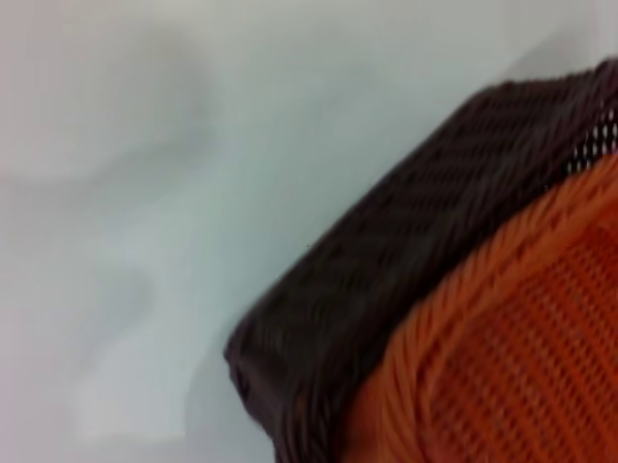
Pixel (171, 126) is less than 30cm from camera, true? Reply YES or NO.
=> YES.
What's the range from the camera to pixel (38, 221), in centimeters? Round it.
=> 22cm.
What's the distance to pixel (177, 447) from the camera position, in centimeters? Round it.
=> 27cm.
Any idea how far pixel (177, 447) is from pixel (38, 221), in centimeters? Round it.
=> 12cm.
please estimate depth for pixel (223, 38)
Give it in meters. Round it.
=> 0.24m.
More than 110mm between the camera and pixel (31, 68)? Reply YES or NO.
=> YES.
